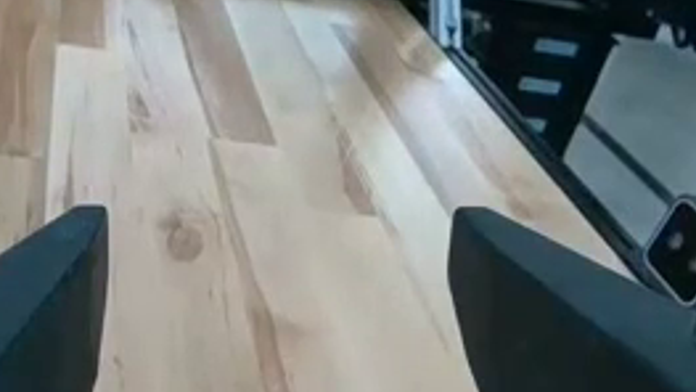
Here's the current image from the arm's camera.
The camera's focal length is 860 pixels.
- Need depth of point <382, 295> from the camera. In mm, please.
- Around 417 millimeters.
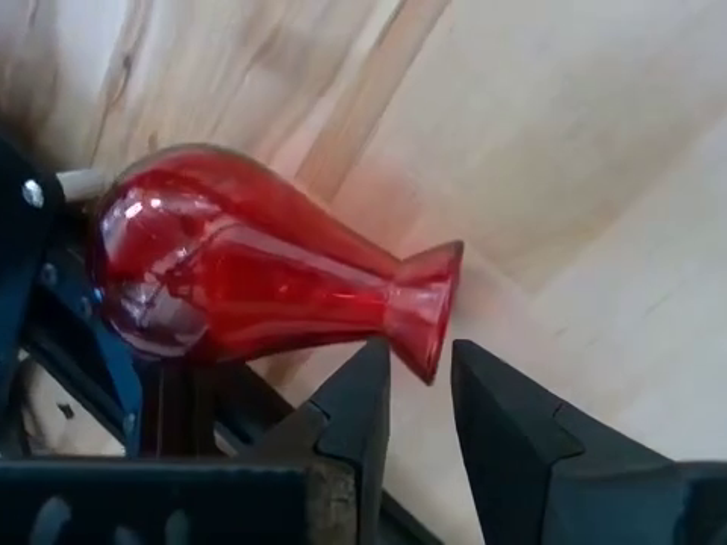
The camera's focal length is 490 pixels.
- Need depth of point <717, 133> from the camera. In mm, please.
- Around 122 millimeters.
